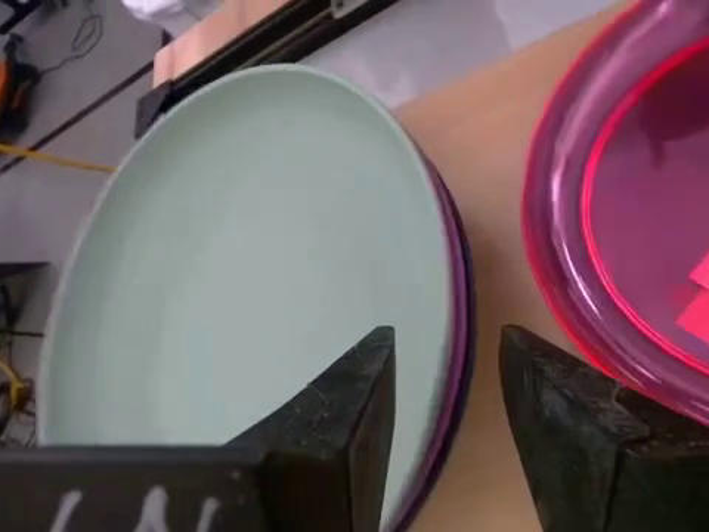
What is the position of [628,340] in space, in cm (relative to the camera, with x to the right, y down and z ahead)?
(8.0, 2.2, 13.2)

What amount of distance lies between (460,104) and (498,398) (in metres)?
0.130

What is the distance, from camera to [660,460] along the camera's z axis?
47 millimetres

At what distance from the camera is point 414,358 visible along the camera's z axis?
152 mm

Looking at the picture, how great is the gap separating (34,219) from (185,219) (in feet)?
9.812

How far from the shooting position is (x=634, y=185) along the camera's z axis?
153 millimetres

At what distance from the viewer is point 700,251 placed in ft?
0.447

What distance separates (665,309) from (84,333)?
242 millimetres

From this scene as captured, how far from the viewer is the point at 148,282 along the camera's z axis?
0.248 meters

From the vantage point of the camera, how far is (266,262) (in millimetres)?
220

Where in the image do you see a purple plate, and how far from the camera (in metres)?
(457, 302), 0.137 metres

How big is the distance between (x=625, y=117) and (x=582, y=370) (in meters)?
0.119

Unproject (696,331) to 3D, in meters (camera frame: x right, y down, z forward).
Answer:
(0.099, 0.019, 0.128)

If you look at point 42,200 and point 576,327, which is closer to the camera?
point 576,327

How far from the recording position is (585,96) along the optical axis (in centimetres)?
16.0

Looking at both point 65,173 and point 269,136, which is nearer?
point 269,136

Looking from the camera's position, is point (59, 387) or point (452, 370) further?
point (59, 387)

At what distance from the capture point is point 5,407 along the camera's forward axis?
2.282 meters
